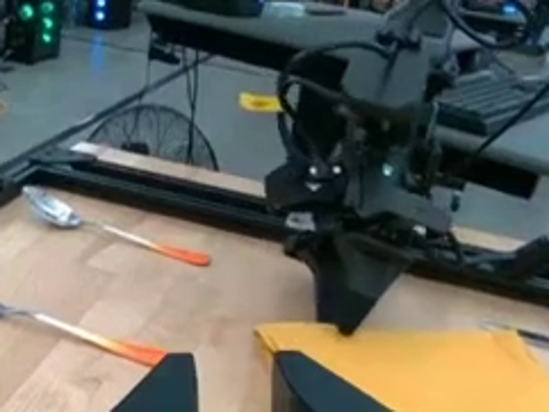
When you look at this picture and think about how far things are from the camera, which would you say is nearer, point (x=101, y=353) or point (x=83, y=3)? Point (x=101, y=353)
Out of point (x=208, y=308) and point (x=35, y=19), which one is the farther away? Point (x=35, y=19)
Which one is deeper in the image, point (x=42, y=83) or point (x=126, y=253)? Point (x=42, y=83)
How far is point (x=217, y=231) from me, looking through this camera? Roughly 80.5 cm
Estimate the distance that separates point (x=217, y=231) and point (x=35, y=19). Roughly 490.1 cm
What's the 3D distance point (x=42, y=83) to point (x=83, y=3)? Roughly 115.0 cm
